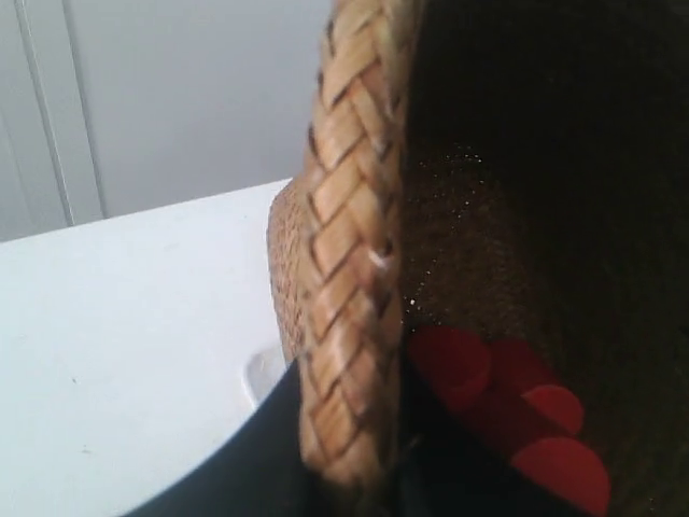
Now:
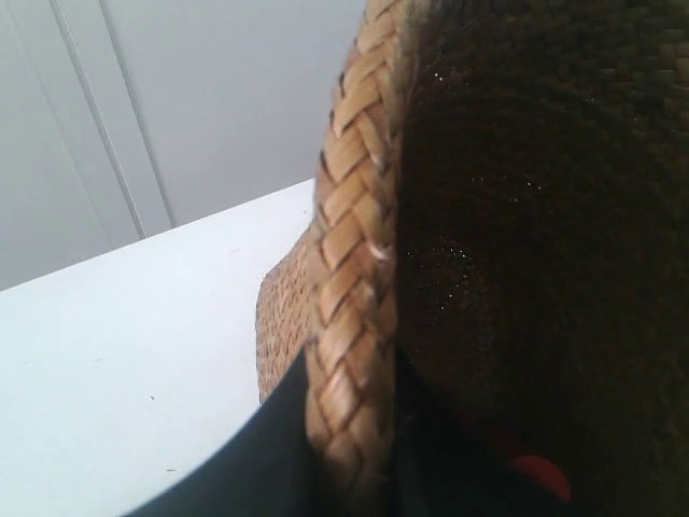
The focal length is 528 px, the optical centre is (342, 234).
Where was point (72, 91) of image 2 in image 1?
[21, 71]
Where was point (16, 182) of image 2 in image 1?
out of view
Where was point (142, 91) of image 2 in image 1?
[92, 81]
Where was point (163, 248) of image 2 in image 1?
[90, 238]
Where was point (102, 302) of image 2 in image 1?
[21, 284]
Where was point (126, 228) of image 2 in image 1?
[54, 214]
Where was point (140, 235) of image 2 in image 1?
[68, 223]
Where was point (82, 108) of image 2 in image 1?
[28, 89]
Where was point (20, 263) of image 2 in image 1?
out of view
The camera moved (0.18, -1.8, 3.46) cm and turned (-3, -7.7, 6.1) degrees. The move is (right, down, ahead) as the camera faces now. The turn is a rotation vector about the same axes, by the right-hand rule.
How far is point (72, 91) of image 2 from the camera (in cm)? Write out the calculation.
Same point in image 1: (21, 71)
Lens distortion: small
With the camera's turn undone = (21, 71) rotated by (3, 7.7, -6.1) degrees = (92, 83)
Shift in x = 92 - 72 = 20 px
Pixels from centre = 92 - 342 = -250 px
Depth = (focal length * move right - pixels from centre * move ahead) / shift = (528 * 0.18 - (-250) * 3.46) / 20 = (95.04 - (-865)) / 20 = 960.04 / 20 = 48.0 cm
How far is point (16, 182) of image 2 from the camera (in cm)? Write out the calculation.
Same point in image 1: out of view, so can't triangulate
Estimated depth ~ 50.7 cm
